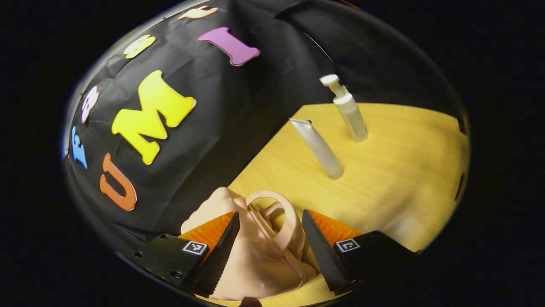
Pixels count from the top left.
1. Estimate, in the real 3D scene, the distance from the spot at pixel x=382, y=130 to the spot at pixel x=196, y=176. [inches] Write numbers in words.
Twenty-six inches.
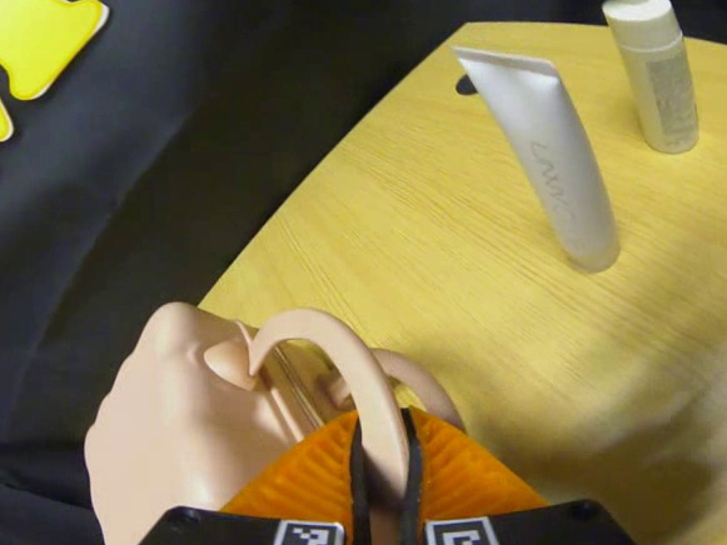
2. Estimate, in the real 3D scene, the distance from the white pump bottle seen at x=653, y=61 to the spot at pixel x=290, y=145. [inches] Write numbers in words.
Sixteen inches.
